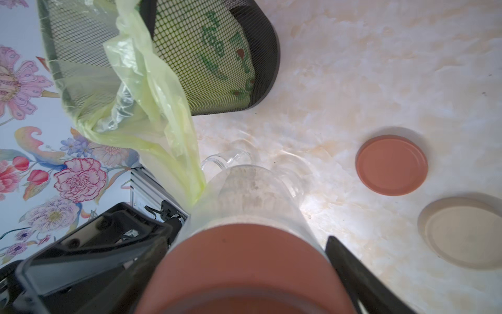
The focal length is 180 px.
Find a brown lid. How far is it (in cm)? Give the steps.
Location: (391, 160)
Edge pixels: (389, 195), (394, 135)
Span in the image = sqrt((394 - 389)^2 + (195 - 135)^2) = 60 px
True span ≈ 8.2 cm
Distance from the camera = focal length * true span / span in the image = 180 * 8.2 / 60 = 24.6 cm
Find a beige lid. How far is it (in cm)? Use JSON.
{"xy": [448, 226], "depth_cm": 22.8}
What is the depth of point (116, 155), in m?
0.646
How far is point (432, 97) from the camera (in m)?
0.234
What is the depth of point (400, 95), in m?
0.250
